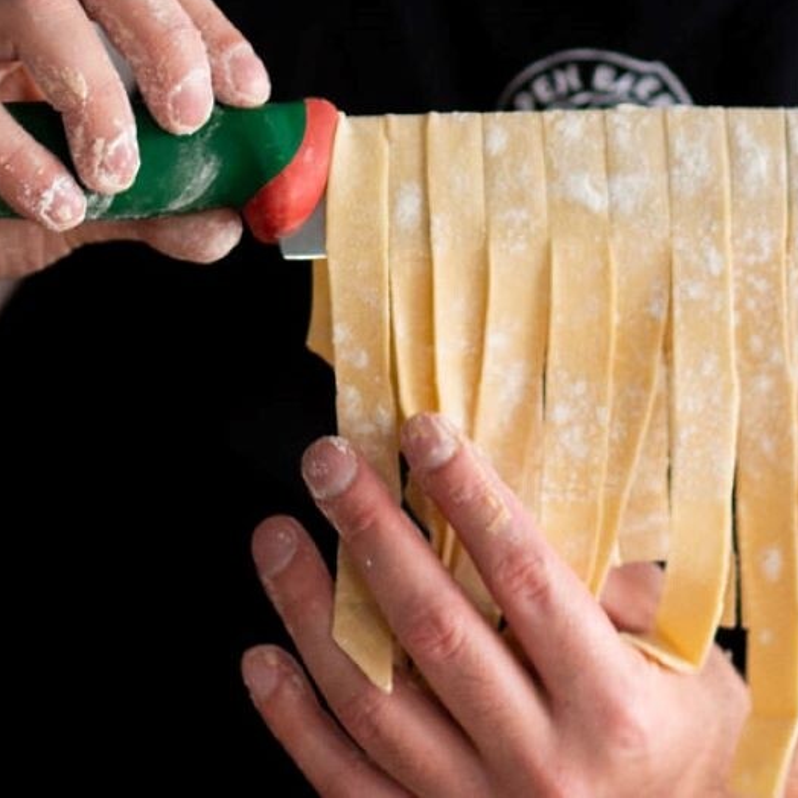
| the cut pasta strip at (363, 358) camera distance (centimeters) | 78.0 |
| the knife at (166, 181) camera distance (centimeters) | 74.9 |
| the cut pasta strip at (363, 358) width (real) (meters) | 0.013 |
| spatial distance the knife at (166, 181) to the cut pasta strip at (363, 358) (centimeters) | 7.3 |
